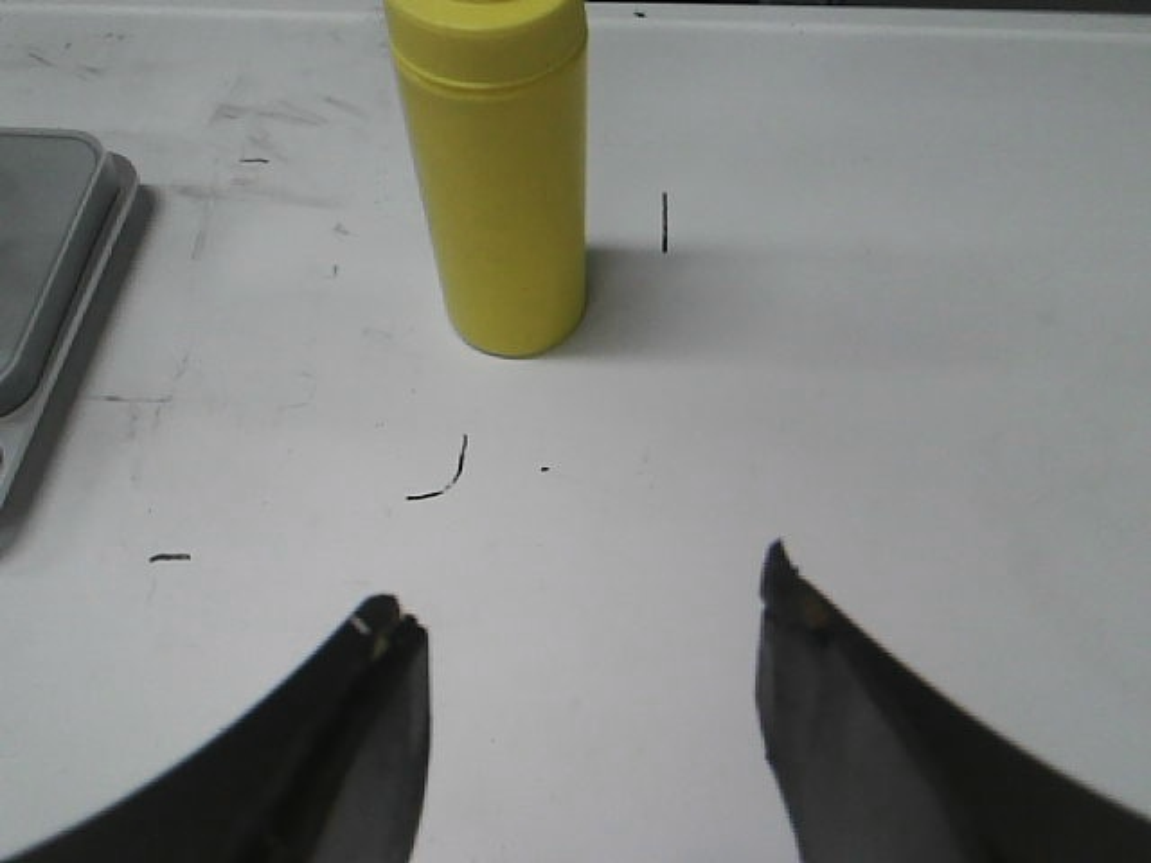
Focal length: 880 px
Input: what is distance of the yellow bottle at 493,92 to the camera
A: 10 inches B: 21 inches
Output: A
